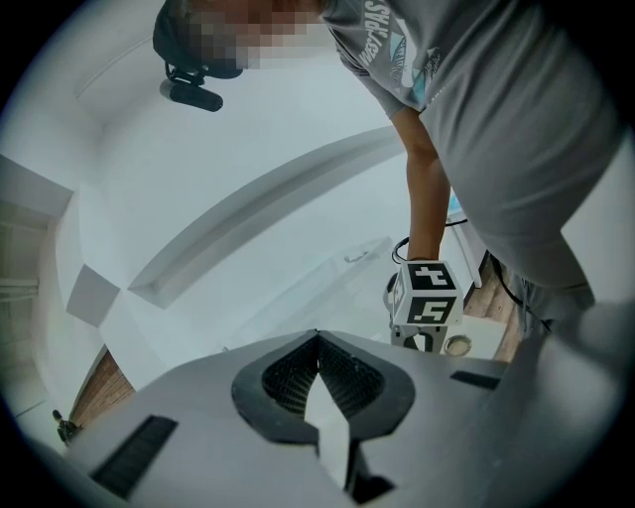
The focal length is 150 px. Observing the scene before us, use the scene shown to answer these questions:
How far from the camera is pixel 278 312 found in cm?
61.7

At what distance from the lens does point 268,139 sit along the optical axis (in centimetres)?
50.7

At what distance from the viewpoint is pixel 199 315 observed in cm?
55.4

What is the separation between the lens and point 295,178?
2.263 ft

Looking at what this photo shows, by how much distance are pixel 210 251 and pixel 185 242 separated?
0.389 ft

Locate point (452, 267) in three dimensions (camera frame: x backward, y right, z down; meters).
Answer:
(-0.845, 0.950, 0.095)

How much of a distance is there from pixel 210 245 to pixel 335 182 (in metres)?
0.679

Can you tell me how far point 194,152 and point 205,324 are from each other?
74.7cm

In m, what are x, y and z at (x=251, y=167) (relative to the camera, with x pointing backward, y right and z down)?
(-0.492, -0.251, -0.328)

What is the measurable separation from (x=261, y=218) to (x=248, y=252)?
0.162m

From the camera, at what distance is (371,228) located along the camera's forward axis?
0.738 m

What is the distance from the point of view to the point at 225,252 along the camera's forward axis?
0.602 m

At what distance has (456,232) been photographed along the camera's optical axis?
2.847 feet

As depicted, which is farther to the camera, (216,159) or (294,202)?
(294,202)

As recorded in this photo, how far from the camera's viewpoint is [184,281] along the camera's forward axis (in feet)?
1.814

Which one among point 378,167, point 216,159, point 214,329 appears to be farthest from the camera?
point 378,167

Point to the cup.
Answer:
(456, 344)

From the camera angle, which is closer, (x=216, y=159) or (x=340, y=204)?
(x=216, y=159)
